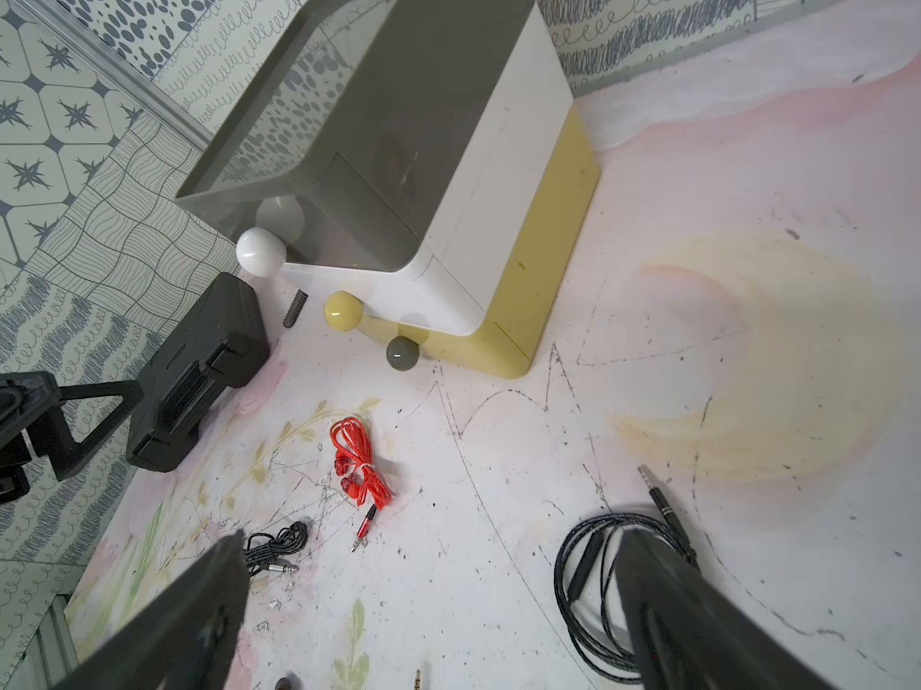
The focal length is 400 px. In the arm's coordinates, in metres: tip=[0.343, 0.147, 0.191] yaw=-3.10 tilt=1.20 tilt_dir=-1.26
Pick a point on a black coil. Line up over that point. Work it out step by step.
Black coil: pixel (593, 594)
Where the gripper would land: (617, 610)
Error right in the image ≈ -0.011 m
Error up in the image ≈ 0.007 m
Image right, in the arm's axes = (cos(yaw), sin(yaw)) = (cos(-3.10), sin(-3.10)) = (-0.999, -0.042)
Image up, in the arm's axes = (-sin(yaw), cos(yaw)) = (0.042, -0.999)
Move = error right × image right + error up × image up = -0.011 × (-0.999, -0.042) + 0.007 × (0.042, -0.999) = (0.011, -0.007) m
Target = tip + move = (0.343, 0.147) + (0.011, -0.007) = (0.354, 0.140) m
Length of the move = √(0.011² + (-0.007)²) = 0.013 m
Lined up before moving (within 0.02 m)? 0.013 < 0.02, so yes
